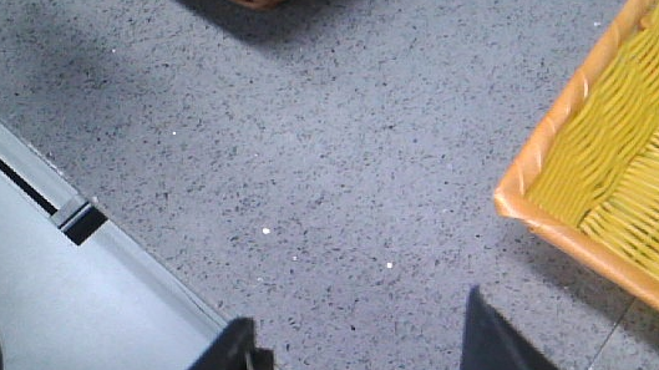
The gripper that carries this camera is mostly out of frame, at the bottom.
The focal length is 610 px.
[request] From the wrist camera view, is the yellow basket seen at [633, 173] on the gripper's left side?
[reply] nope
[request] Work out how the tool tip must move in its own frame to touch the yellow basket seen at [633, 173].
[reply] right 5.9 inches, down 1.6 inches, forward 8.8 inches
